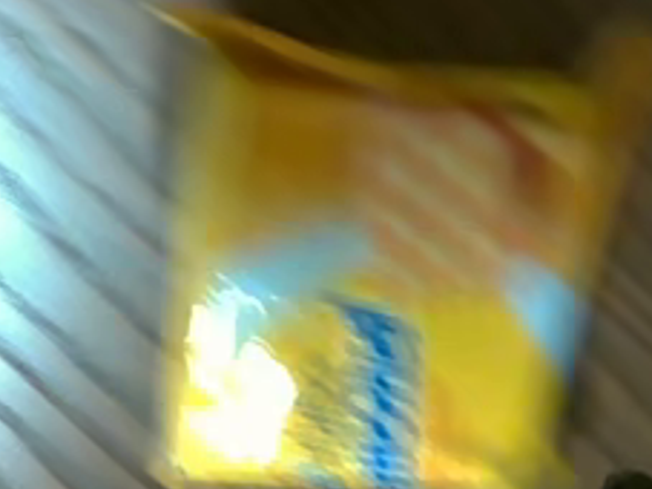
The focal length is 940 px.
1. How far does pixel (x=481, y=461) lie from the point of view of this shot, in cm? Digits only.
13.2
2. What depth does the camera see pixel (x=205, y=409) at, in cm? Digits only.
13.1
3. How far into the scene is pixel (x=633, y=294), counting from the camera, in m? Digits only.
0.152
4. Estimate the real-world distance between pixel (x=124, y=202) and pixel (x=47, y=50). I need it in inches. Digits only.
1.0
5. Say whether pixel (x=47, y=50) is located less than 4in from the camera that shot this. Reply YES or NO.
NO
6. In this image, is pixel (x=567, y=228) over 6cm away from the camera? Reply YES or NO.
YES
